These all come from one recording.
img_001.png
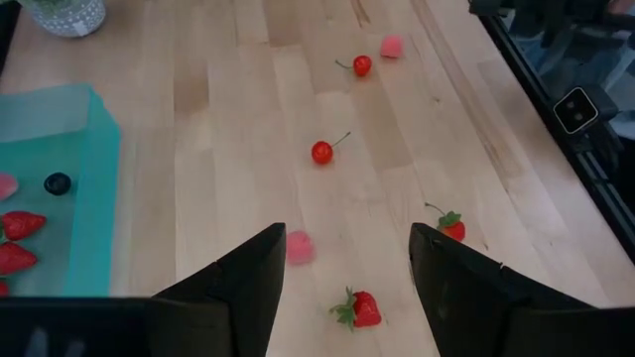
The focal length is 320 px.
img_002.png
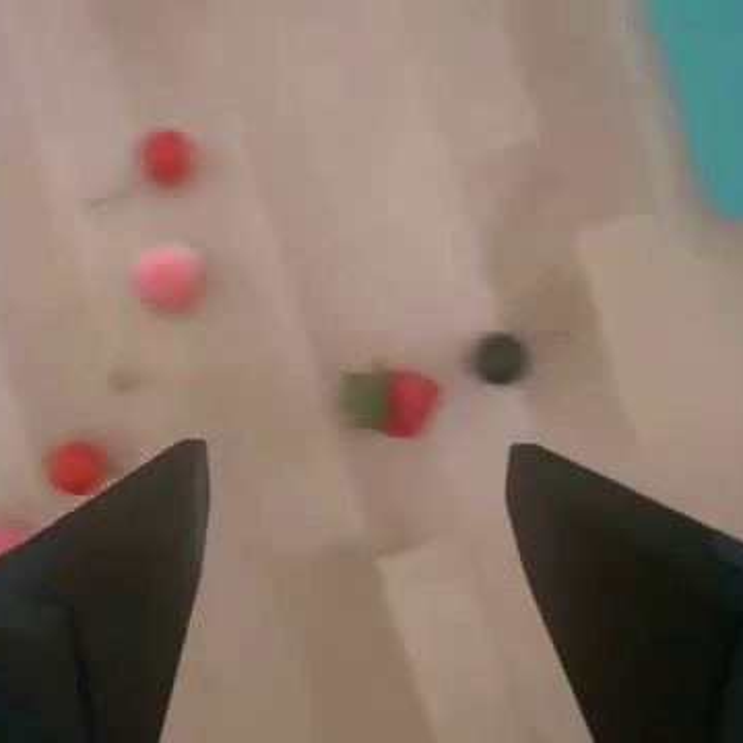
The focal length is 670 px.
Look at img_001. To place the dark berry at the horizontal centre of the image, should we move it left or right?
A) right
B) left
A) right
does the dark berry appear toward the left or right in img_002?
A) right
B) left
A) right
